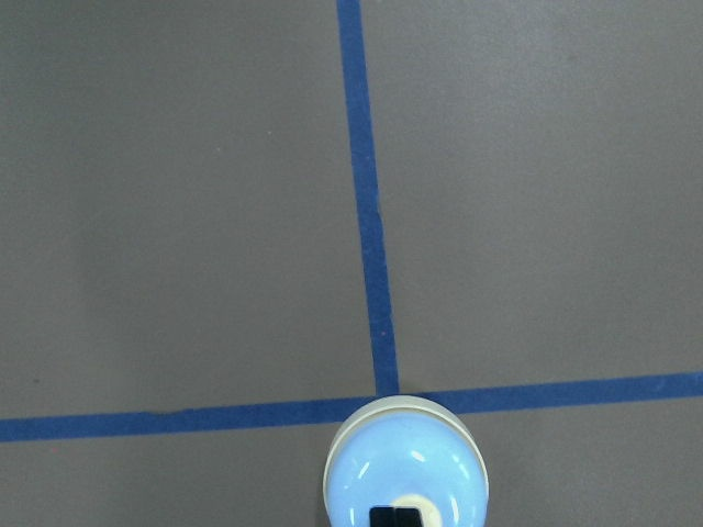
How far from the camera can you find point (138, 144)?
0.22m

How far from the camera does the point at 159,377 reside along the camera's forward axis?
21.8cm

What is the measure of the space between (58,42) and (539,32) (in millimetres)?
210

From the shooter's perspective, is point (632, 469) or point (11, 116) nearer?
point (632, 469)

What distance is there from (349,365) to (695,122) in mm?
174

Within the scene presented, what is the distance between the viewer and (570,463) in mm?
206

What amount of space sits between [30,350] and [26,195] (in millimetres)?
69

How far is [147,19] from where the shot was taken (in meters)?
0.22

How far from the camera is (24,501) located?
22.0cm

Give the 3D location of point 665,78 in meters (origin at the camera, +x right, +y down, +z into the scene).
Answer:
(0.129, -0.076, 0.208)

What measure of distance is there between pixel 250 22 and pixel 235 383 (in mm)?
156

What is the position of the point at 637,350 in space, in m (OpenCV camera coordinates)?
(0.117, 0.036, 0.206)

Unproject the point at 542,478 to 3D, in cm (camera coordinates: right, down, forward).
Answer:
(7.8, 8.9, 20.7)

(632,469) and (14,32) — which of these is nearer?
(632,469)

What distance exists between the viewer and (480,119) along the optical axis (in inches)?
8.37

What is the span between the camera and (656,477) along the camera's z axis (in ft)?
0.67

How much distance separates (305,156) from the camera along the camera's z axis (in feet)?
0.71

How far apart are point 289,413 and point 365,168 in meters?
0.11

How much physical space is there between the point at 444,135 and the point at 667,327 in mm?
120

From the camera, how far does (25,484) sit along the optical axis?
8.69 inches
